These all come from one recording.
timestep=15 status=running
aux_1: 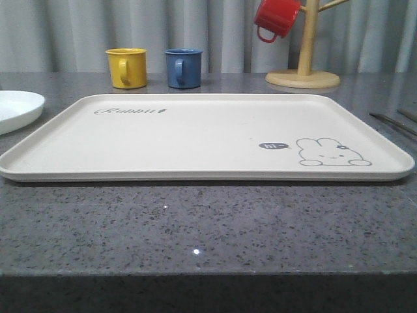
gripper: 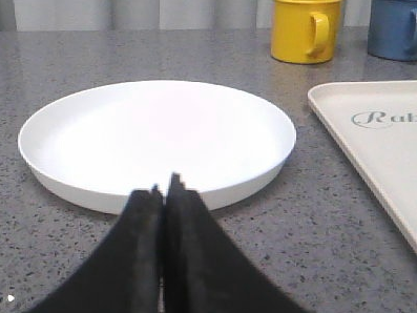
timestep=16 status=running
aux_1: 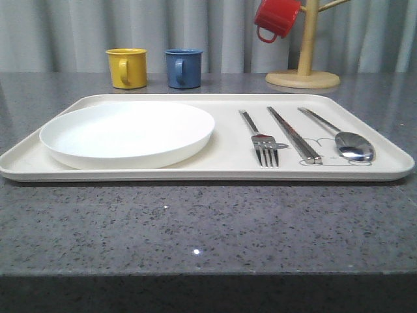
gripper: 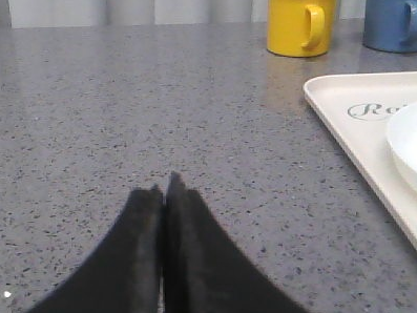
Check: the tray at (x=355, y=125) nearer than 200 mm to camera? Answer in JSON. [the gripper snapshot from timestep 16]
{"estimate": false}
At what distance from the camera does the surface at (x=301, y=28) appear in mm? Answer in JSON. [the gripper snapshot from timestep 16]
{"estimate_mm": 531}
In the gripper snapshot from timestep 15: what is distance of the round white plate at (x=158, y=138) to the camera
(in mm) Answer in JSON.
{"estimate_mm": 383}
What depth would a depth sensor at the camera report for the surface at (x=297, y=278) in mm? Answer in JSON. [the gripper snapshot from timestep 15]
{"estimate_mm": 248}
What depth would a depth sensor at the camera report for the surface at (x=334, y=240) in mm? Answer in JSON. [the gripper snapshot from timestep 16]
{"estimate_mm": 267}
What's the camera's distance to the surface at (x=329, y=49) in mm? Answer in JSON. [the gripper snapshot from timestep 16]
{"estimate_mm": 580}
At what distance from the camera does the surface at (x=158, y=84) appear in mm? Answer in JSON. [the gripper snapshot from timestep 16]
{"estimate_mm": 477}
